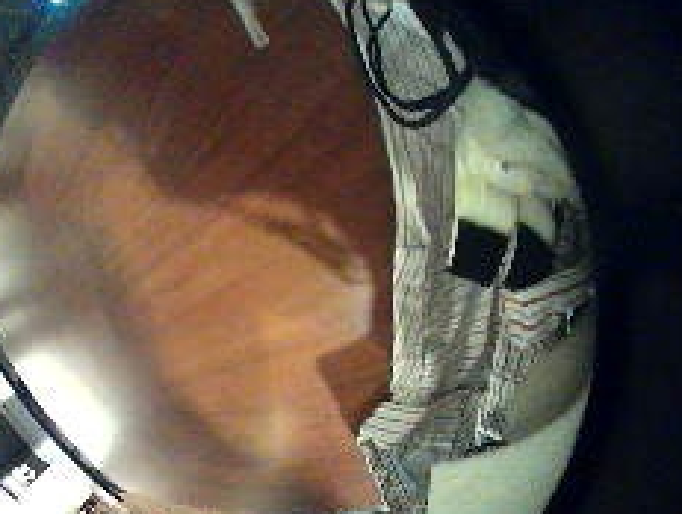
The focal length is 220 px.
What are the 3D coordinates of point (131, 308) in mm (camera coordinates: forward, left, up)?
(100, 137, -31)

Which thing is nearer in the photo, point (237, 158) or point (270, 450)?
point (237, 158)

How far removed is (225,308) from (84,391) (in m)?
0.24

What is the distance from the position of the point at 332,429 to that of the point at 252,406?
64mm

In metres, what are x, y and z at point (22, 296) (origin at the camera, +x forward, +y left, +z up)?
(0.061, 0.332, -0.020)

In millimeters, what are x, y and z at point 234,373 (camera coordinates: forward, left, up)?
(122, 63, -77)

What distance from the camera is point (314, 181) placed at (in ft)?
0.36

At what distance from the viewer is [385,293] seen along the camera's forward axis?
0.419 feet

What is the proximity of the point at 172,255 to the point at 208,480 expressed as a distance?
0.890 ft

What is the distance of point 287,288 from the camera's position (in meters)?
0.12

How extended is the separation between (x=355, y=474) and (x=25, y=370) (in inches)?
21.15

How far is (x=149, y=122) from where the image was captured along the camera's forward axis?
8.7 centimetres

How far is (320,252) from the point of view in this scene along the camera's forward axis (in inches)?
4.62

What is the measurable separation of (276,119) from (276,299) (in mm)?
93

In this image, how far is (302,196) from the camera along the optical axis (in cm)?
11.1

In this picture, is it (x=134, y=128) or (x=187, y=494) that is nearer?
(x=134, y=128)

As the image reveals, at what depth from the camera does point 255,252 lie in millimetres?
111

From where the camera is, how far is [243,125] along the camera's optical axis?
10.0 centimetres

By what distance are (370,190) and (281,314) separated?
0.08m

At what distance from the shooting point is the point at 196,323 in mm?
111
